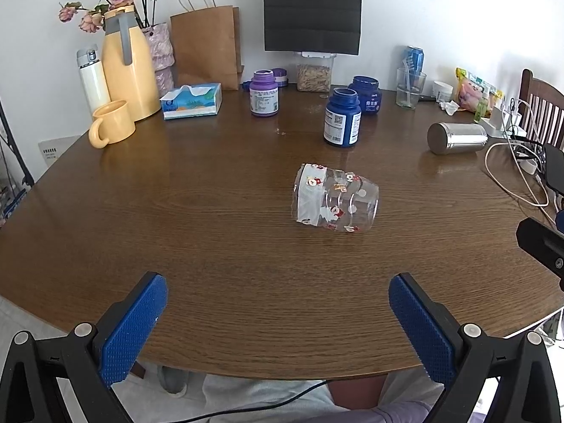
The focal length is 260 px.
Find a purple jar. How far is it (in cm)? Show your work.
Location: (263, 85)
Edges: (250, 93), (278, 93)
Size in the image = 278 − 250 = 28 px
Actual size ≈ 6.0 cm
Distance from the camera = focal length × actual size / size in the image = 260 × 6.0 / 28 = 55.7 cm
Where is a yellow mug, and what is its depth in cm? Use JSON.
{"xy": [111, 126], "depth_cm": 48.5}
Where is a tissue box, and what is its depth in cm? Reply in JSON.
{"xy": [187, 100], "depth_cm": 54.7}
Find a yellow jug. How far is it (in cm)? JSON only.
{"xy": [125, 54], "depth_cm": 46.1}
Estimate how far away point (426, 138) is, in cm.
50.8
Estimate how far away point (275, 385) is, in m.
0.272
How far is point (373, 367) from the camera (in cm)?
18.6
